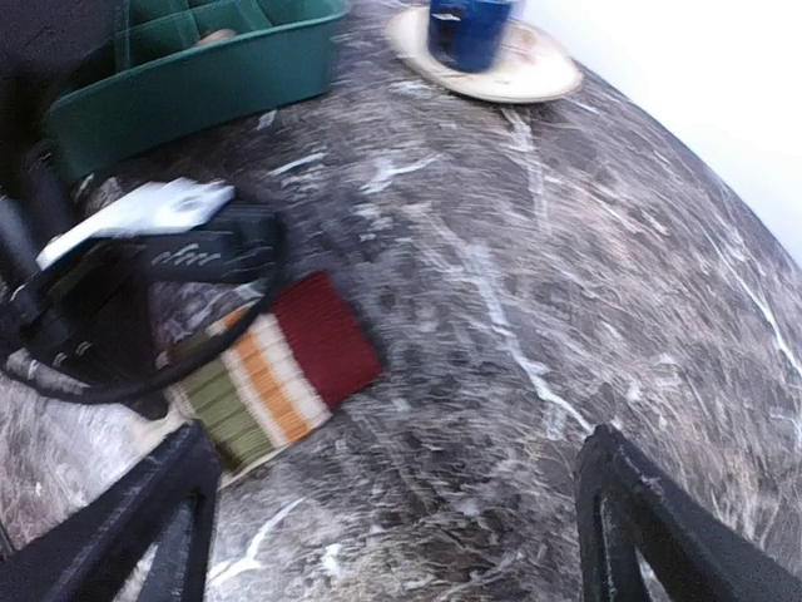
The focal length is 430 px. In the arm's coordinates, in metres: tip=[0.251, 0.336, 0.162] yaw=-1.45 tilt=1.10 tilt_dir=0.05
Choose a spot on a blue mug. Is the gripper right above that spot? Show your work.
Blue mug: pixel (466, 28)
Going straight down, the gripper lands at: (355, 492)
Gap right in the picture ≈ 0.074 m
Gap up in the picture ≈ 0.359 m
Picture right, in the arm's axes = (cos(yaw), sin(yaw)) = (cos(-1.45), sin(-1.45)) = (0.121, -0.993)
Picture up, in the arm's axes = (-sin(yaw), cos(yaw)) = (0.993, 0.121)
Move = gap right × picture right + gap up × picture up = 0.074 × (0.121, -0.993) + 0.359 × (0.993, 0.121) = (0.365, -0.030) m
New position = tip + move = (0.251, 0.336) + (0.365, -0.030) = (0.616, 0.306) m
Distance to move = √(0.365² + (-0.030)²) = 0.366 m
Lined up (within 0.02 m)? 0.366 ≥ 0.02, so no
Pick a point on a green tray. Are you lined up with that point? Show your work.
Green tray: pixel (152, 88)
Going straight down, the gripper lands at: (355, 492)
Gap right in the picture ≈ -0.167 m
Gap up in the picture ≈ 0.243 m
Picture right, in the arm's axes = (cos(yaw), sin(yaw)) = (cos(-1.45), sin(-1.45)) = (0.121, -0.993)
Picture up, in the arm's axes = (-sin(yaw), cos(yaw)) = (0.993, 0.121)
Move = gap right × picture right + gap up × picture up = -0.167 × (0.121, -0.993) + 0.243 × (0.993, 0.121) = (0.221, 0.195) m
New position = tip + move = (0.251, 0.336) + (0.221, 0.195) = (0.472, 0.531) m
Distance to move = √(0.221² + 0.195²) = 0.295 m
Lined up (within 0.02 m)? 0.295 ≥ 0.02, so no
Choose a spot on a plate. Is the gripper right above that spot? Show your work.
Plate: pixel (533, 69)
Going straight down, the gripper lands at: (355, 492)
Gap right in the picture ≈ 0.152 m
Gap up in the picture ≈ 0.368 m
Picture right, in the arm's axes = (cos(yaw), sin(yaw)) = (cos(-1.45), sin(-1.45)) = (0.121, -0.993)
Picture up, in the arm's axes = (-sin(yaw), cos(yaw)) = (0.993, 0.121)
Move = gap right × picture right + gap up × picture up = 0.152 × (0.121, -0.993) + 0.368 × (0.993, 0.121) = (0.384, -0.106) m
New position = tip + move = (0.251, 0.336) + (0.384, -0.106) = (0.635, 0.230) m
Distance to move = √(0.384² + (-0.106)²) = 0.398 m
Lined up (within 0.02 m)? 0.398 ≥ 0.02, so no
